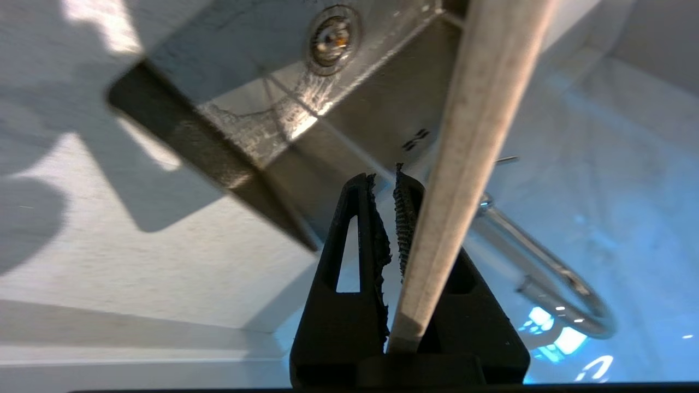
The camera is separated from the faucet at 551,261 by 508 mm.
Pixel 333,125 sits 646 mm from the camera.
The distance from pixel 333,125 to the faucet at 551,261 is 418 mm.
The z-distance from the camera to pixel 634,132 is 606 mm.
